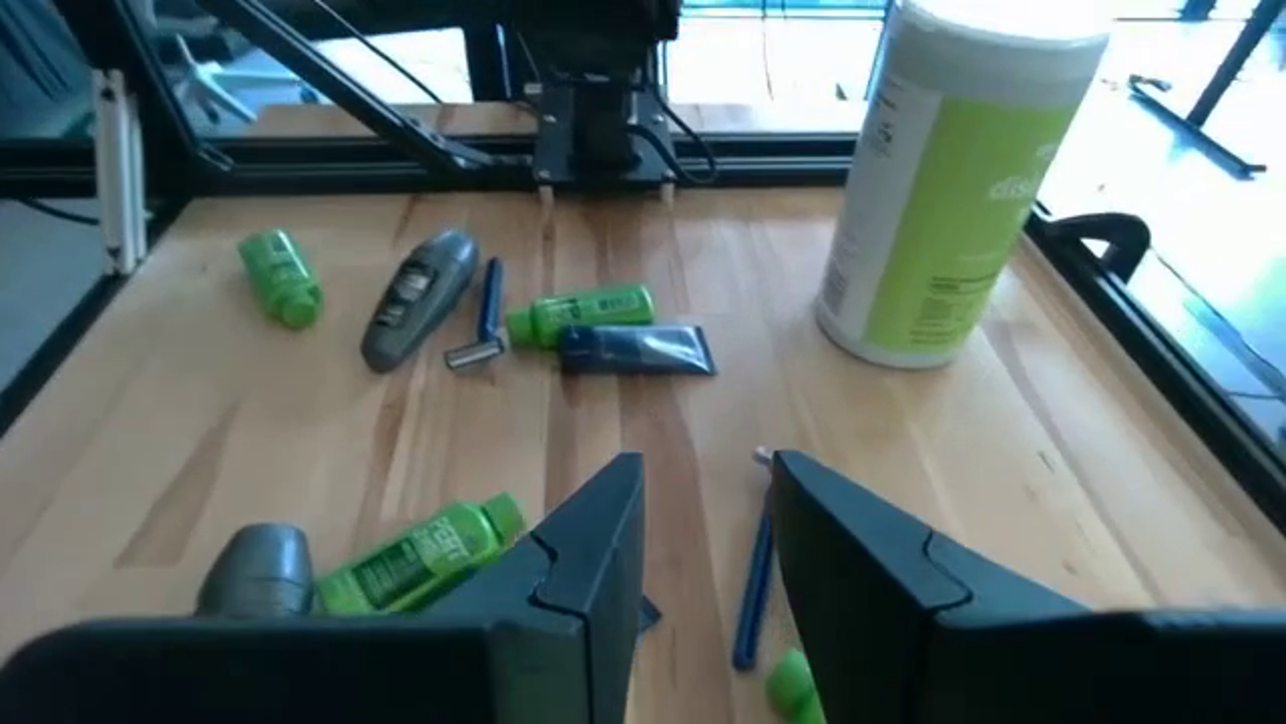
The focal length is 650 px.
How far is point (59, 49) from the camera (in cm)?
218.3
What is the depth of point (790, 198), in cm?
58.1
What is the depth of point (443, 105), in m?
0.668
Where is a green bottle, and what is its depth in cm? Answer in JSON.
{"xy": [617, 304], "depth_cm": 43.6}
